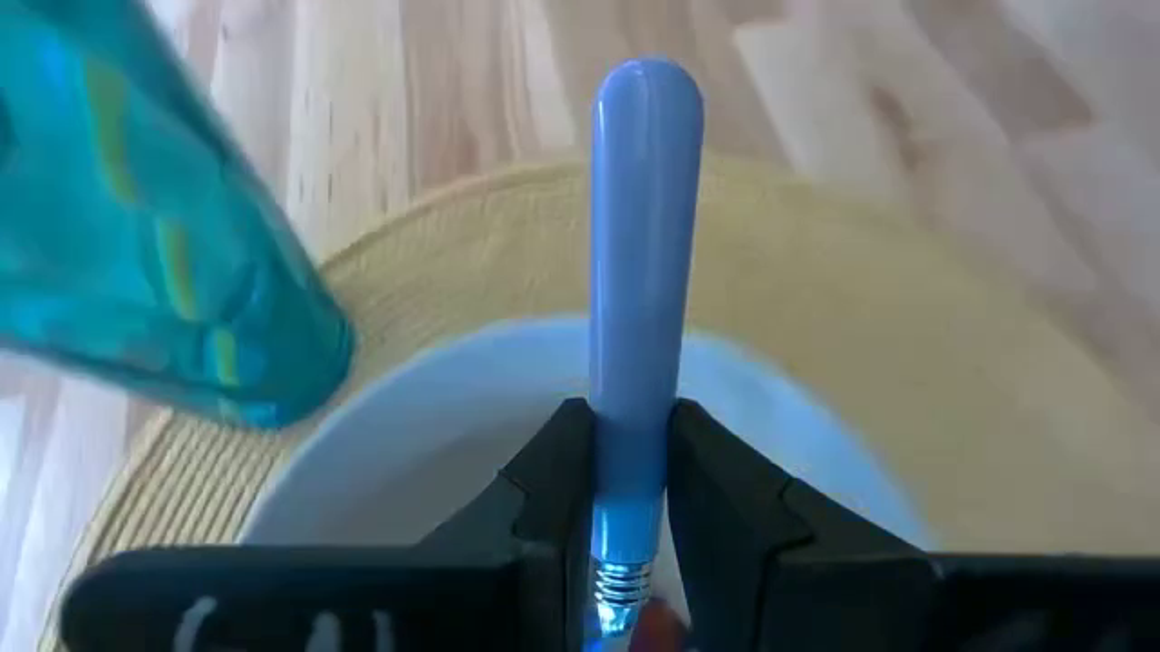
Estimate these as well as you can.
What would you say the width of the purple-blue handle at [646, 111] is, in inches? Approximately 0.5 in.
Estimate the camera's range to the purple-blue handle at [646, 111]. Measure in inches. Close to 3.0 in.
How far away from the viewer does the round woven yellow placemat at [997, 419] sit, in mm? Roughly 195 mm from the viewpoint.
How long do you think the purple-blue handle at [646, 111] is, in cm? Around 8.1 cm long.
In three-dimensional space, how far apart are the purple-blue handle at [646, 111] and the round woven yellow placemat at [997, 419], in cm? It comes to 18.6 cm.
